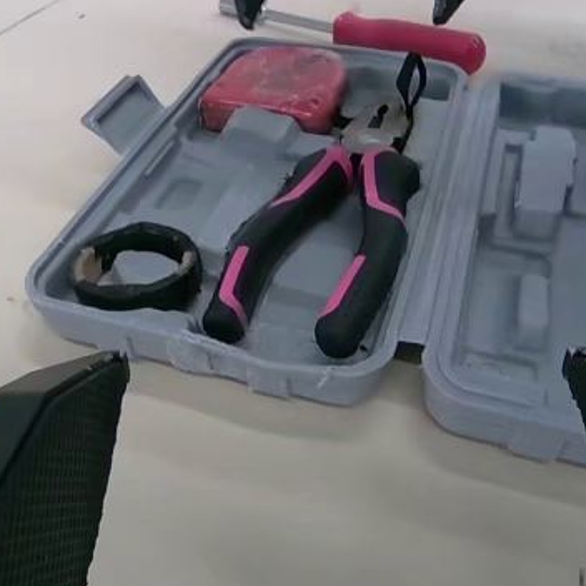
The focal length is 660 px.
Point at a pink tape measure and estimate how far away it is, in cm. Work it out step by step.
Location: (272, 87)
Edges: (209, 86), (344, 91)
Size in pixels = √((344 - 209)² + (91 - 86)²) = 135 px
True size ≈ 6.0 cm
Distance = focal length × true size / size in pixels = 660 × 6.0 / 135 = 29.3 cm
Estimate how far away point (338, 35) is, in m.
0.37
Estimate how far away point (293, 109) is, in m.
0.28
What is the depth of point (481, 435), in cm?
17.6
